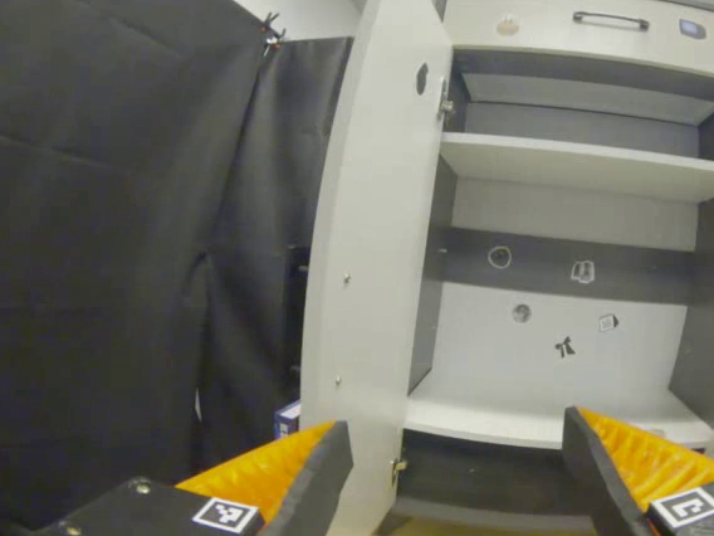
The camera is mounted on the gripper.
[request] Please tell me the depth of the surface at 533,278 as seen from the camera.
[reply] The depth is 0.641 meters.
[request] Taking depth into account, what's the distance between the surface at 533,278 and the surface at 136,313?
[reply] Around 0.982 meters.
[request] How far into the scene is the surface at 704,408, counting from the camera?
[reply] Maybe 0.403 meters.
